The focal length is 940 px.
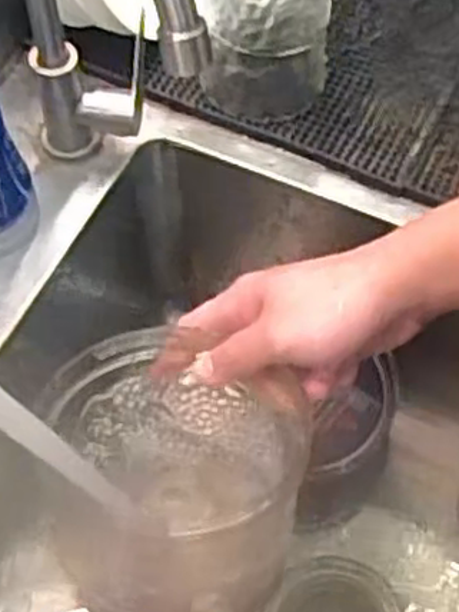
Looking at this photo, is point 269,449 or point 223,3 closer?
point 269,449

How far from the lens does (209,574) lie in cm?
47.9

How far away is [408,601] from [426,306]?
1.062ft

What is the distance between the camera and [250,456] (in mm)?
524

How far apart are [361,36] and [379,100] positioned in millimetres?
61

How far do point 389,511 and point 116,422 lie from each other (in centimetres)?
30.2

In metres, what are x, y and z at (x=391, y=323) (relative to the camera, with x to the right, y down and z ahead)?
(0.082, 0.010, 0.482)

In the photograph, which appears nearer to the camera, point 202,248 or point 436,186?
point 436,186

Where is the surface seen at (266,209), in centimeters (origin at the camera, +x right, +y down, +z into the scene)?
(2.6, -6.7, 67.4)

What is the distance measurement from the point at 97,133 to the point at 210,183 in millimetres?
86

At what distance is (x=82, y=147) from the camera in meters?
0.65

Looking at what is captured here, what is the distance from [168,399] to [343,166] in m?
0.21

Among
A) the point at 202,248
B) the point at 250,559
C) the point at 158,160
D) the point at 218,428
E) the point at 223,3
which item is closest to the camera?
the point at 250,559

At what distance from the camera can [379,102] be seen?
0.67m

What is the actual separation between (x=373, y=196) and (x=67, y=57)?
0.694 feet

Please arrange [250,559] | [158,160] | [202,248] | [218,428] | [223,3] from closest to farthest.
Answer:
[250,559]
[218,428]
[223,3]
[158,160]
[202,248]

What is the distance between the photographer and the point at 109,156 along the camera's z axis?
2.135 feet

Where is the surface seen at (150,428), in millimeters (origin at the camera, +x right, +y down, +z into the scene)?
(-45, 70, 532)

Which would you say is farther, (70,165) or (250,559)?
(70,165)

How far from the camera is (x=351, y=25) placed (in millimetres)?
707

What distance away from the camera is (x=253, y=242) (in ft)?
2.36

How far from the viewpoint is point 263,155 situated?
65.1 cm

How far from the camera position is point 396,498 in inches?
29.40
